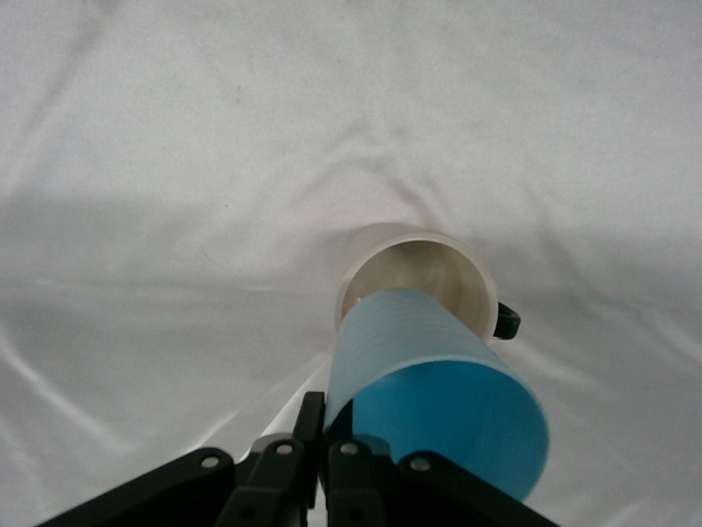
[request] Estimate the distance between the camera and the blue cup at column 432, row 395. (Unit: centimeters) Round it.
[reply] About 22 cm
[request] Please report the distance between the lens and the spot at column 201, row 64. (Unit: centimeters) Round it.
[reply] About 28 cm
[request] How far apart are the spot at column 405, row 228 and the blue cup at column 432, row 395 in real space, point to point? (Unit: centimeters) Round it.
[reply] About 14 cm
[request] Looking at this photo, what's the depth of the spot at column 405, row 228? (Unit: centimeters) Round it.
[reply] About 31 cm
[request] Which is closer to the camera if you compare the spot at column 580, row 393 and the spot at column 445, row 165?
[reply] The spot at column 445, row 165
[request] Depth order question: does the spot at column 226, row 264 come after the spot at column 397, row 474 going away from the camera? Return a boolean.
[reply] True
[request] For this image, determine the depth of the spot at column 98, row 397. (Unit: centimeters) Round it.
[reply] About 32 cm
